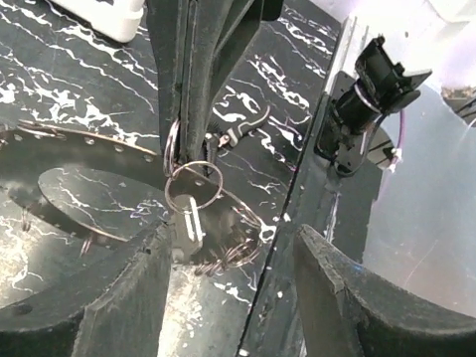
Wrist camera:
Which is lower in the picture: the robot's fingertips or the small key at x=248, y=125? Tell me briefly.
In the picture, the robot's fingertips appear lower than the small key at x=248, y=125.

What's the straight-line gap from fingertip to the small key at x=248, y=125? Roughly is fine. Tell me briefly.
The Euclidean distance from the gripper fingertips to the small key at x=248, y=125 is 41 cm.

